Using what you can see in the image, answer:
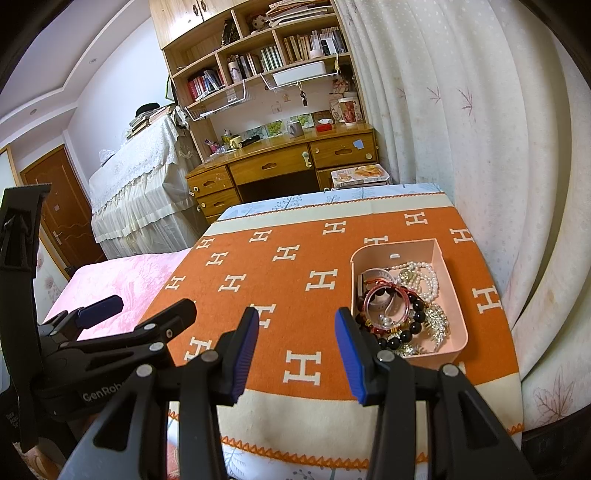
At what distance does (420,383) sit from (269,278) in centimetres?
34.7

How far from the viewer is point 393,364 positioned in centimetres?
7.1

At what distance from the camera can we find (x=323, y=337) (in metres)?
0.28

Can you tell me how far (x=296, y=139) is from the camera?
3.685ft

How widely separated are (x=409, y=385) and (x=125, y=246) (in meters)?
2.32

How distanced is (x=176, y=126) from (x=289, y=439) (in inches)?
69.03

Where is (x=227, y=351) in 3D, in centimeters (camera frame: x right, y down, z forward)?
(-2.8, 3.9, 8.2)

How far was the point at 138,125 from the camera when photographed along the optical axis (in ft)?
4.21

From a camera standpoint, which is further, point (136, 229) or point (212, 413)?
point (136, 229)

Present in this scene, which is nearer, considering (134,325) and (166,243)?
(134,325)

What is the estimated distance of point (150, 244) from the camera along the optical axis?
5.229 ft

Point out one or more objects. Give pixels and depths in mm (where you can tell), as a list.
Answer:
- dark bead bracelet (416, 319)
- pink open box (450, 312): 225 mm
- pearl necklace (425, 277)
- pink bangle (384, 301)

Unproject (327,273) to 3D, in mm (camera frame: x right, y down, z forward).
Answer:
(51, 31, 368)

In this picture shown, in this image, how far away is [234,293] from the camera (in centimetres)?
39.3

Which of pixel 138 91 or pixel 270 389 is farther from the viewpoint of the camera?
pixel 138 91

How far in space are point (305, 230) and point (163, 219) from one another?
137.9 centimetres

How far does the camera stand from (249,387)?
24.5cm

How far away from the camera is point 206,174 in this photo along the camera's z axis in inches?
50.09
